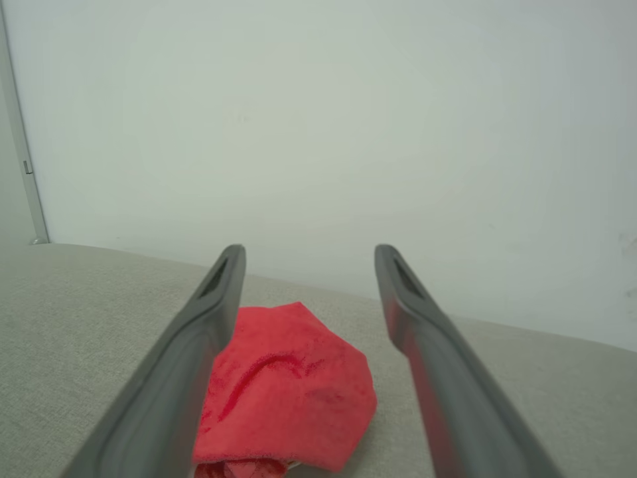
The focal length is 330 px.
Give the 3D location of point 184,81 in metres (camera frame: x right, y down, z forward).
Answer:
(-0.277, -0.326, 0.649)

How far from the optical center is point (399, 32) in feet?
1.741

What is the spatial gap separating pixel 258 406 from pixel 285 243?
512 mm

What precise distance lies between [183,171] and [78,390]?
1.735 feet

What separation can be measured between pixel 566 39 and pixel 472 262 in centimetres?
37.7

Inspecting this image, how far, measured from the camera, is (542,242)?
1.859ft

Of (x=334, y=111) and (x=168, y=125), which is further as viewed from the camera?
(x=168, y=125)

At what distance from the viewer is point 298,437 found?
191 millimetres

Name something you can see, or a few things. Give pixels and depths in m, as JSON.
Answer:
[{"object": "garment", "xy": [288, 398], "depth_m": 0.201}]

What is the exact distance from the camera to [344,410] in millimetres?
220

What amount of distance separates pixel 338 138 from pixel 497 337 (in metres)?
0.413

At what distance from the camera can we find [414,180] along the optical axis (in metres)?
0.592

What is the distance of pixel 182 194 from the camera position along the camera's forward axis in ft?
2.388

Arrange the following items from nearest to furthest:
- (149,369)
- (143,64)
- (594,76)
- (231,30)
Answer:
1. (149,369)
2. (594,76)
3. (231,30)
4. (143,64)

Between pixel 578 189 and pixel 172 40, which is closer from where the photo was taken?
pixel 578 189

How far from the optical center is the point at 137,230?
79.5cm

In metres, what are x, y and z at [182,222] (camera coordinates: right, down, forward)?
(-0.323, -0.041, 0.751)

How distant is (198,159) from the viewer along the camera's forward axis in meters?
0.692
